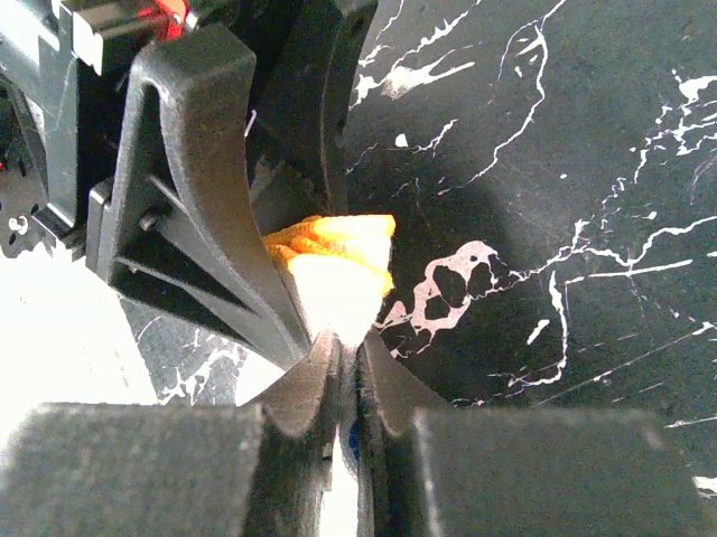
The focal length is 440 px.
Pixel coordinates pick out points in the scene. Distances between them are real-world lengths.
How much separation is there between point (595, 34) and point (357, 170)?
98 millimetres

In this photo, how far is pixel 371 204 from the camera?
0.611 ft

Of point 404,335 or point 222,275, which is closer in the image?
point 222,275

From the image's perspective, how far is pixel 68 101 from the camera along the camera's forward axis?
0.305ft

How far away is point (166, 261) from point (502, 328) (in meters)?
0.12

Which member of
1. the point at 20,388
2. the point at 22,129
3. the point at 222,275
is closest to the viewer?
the point at 222,275

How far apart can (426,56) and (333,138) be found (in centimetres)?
6.7

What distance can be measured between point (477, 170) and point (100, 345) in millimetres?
252

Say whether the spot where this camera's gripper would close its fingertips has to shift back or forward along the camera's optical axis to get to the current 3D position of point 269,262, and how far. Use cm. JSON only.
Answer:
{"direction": "back", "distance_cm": 2.1}

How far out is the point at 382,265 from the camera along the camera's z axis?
132 millimetres

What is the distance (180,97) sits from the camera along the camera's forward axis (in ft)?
0.25

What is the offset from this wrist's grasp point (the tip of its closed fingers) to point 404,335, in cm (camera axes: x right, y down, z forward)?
(2.1, 0.6, 3.0)

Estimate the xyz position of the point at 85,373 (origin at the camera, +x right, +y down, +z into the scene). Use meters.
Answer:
(-0.179, 0.065, 0.285)

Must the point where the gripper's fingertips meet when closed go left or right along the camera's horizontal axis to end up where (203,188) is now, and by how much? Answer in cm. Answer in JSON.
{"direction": "left", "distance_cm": 3.1}

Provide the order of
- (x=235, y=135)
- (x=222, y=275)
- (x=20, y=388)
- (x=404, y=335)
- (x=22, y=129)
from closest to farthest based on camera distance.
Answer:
1. (x=235, y=135)
2. (x=222, y=275)
3. (x=404, y=335)
4. (x=22, y=129)
5. (x=20, y=388)

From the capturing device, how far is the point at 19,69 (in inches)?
3.81

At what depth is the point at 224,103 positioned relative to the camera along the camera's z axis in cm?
8.5

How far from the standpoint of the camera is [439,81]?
6.77 inches

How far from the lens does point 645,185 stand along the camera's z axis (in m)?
0.14

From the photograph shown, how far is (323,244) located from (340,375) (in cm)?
4.5

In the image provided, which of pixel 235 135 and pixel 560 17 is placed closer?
pixel 235 135

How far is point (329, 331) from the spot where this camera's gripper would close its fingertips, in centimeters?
2.3

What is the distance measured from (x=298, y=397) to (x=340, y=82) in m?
0.09

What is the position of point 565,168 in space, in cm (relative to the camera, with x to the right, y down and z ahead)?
(7.1, -3.6, 15.1)

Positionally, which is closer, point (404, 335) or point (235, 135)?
point (235, 135)

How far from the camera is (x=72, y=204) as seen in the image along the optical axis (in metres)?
0.12

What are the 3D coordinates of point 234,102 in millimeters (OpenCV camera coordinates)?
(-25, -34, 87)
